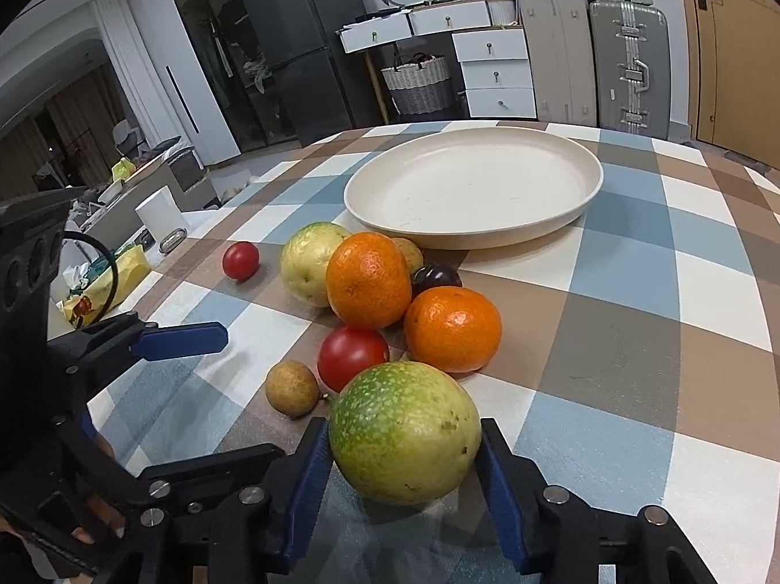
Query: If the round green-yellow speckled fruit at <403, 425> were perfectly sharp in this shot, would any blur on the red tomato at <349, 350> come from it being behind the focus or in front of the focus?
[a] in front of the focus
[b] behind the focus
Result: b
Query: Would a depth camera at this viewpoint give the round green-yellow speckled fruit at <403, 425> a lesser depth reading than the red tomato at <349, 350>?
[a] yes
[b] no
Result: a
